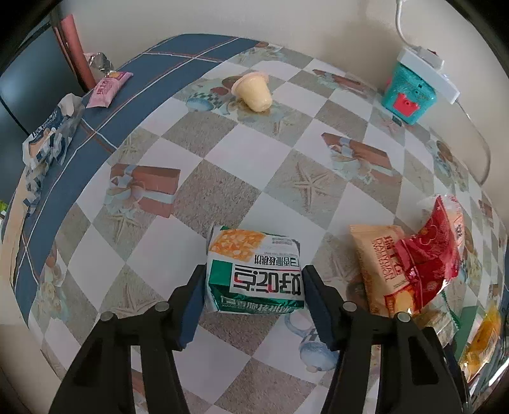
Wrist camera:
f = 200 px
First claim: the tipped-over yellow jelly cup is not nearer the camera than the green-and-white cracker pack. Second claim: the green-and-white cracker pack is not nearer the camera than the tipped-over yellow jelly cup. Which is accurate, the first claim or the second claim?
the first claim

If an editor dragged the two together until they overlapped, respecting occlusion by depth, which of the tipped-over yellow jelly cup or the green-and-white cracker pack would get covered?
the tipped-over yellow jelly cup

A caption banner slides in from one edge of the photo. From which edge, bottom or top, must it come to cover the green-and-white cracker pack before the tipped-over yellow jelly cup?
bottom

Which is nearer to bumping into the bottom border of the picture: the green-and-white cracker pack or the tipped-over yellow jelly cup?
the green-and-white cracker pack

